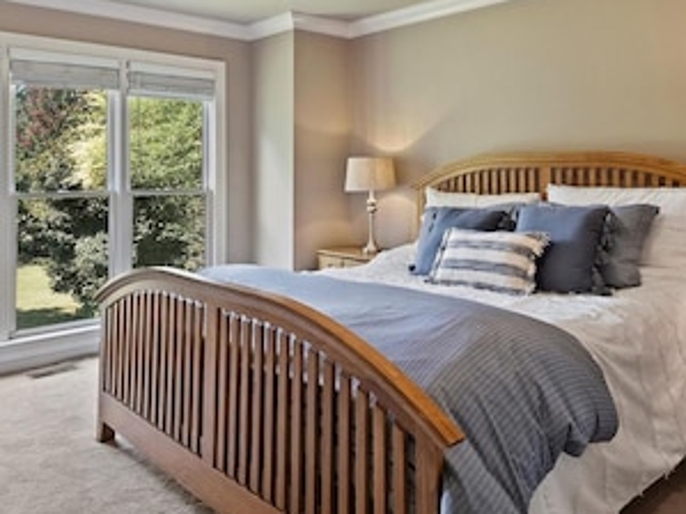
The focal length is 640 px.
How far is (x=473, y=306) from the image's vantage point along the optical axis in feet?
7.37

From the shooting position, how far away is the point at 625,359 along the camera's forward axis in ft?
7.21

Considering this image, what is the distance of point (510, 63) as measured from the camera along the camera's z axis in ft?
13.2

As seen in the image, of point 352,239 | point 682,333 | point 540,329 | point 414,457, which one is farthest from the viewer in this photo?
point 352,239

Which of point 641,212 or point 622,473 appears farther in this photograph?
point 641,212

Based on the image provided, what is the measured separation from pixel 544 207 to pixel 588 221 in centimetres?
27

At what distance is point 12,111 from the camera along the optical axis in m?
4.27

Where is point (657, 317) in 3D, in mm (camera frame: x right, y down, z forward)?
(1227, 230, 2453)

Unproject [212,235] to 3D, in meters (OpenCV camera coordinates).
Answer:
(-1.05, -0.20, 5.34)

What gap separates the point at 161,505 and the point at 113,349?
0.86 metres

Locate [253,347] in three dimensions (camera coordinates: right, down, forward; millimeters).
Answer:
(-290, 292, 2221)

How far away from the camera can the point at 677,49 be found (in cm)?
323

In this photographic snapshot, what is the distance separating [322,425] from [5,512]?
4.91 feet

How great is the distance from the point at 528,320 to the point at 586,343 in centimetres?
21

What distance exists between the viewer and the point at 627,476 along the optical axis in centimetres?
212

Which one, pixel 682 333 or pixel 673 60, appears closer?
pixel 682 333

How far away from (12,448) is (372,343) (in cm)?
219

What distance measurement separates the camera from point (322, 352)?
191 centimetres

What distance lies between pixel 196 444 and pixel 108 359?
0.93m

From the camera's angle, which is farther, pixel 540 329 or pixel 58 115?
pixel 58 115

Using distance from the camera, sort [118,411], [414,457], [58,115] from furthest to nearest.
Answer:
[58,115]
[118,411]
[414,457]

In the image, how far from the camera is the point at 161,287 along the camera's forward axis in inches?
110

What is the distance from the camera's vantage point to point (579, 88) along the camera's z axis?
3.68 m
